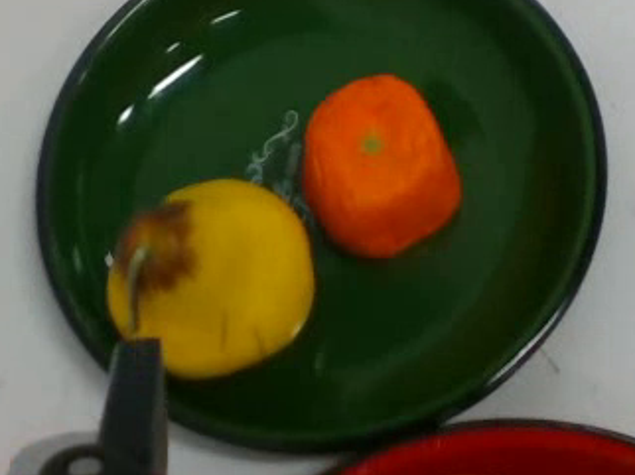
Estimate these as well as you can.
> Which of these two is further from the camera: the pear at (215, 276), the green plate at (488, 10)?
I think the green plate.
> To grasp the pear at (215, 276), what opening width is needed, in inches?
3.1 in or so.
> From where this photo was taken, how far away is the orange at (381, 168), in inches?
That's 17.4 in.
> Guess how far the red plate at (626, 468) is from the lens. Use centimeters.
Around 39.9 cm.
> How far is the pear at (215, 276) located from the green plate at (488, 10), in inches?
About 6.9 in, straight-line.
